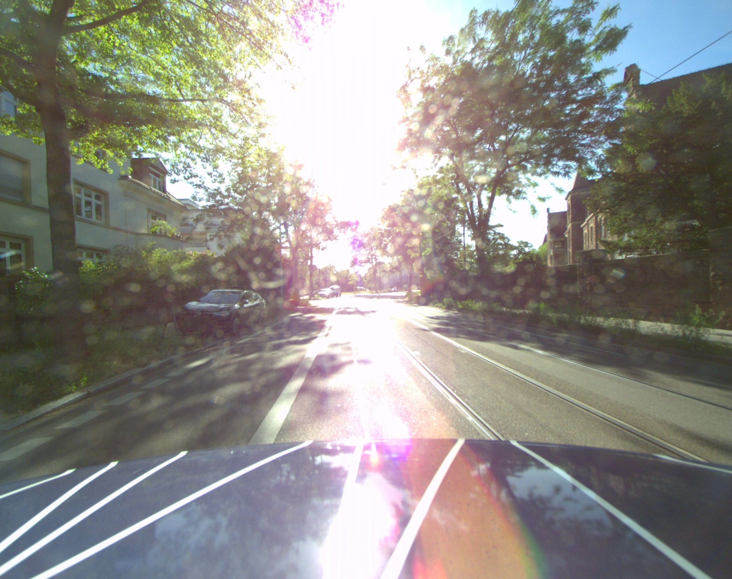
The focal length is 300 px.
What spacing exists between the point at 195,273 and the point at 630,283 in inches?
973

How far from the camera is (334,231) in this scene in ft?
127

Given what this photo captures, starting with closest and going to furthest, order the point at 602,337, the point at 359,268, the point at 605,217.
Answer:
the point at 602,337, the point at 605,217, the point at 359,268

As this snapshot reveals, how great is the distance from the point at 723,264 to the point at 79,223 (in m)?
24.9

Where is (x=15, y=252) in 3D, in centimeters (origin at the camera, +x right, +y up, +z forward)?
(-1421, 148, 1177)

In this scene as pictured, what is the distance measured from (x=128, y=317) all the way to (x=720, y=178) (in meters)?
22.2

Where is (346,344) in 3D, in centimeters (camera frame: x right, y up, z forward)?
(-61, -164, 889)

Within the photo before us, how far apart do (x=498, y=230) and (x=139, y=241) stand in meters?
43.3

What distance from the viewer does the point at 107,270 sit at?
1057cm

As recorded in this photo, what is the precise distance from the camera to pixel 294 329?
12458 mm

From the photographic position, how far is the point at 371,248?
243 feet

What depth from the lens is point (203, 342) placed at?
8.78 meters

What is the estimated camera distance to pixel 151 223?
20.2 metres

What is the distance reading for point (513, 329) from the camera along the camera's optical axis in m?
11.4

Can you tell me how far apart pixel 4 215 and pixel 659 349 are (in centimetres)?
2168

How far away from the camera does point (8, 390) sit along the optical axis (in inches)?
177

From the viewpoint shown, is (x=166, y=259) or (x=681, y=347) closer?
(x=681, y=347)

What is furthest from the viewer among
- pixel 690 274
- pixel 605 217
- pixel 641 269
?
pixel 605 217

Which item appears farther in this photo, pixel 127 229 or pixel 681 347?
pixel 127 229

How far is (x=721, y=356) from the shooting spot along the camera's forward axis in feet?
19.6

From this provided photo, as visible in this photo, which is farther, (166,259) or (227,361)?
(166,259)

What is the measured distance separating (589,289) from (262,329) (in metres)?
14.1

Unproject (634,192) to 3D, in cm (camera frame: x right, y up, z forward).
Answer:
(1173, 424, 1315)
